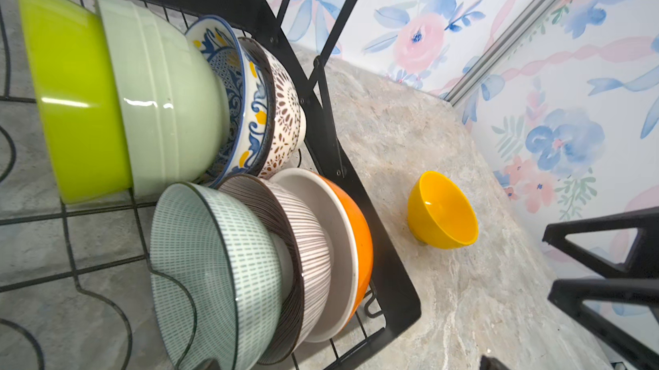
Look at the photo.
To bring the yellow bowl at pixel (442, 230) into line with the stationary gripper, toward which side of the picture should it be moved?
left
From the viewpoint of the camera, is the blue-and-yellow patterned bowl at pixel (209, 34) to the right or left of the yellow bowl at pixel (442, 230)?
left
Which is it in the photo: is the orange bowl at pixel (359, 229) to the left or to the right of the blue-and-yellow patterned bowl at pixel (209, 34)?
right
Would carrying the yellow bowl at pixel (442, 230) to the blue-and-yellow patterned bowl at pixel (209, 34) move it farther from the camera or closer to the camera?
closer
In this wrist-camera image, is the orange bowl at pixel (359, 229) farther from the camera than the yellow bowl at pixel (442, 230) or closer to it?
closer
